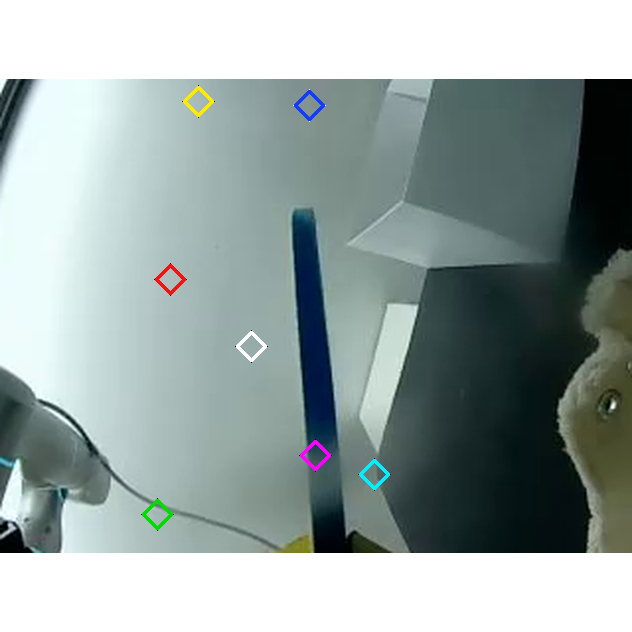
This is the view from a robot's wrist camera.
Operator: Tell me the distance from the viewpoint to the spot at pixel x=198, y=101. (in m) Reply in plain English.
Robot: It's about 1.44 m away.
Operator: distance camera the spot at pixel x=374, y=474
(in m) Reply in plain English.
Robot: The spot at pixel x=374, y=474 sits about 1.54 m away.
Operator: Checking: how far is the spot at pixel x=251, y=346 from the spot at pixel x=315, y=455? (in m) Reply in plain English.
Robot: Just about 1.43 m.
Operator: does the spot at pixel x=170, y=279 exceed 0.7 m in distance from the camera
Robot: yes
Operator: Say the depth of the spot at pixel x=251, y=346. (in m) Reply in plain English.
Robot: About 1.51 m from the camera.
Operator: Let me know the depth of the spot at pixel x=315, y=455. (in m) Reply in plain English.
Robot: Close to 0.10 m.
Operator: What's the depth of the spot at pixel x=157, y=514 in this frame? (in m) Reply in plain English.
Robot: About 1.49 m from the camera.
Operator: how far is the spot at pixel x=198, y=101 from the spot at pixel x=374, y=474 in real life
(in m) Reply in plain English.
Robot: Roughly 1.64 m in a straight line.
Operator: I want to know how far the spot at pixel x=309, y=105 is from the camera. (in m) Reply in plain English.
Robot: Close to 1.45 m.
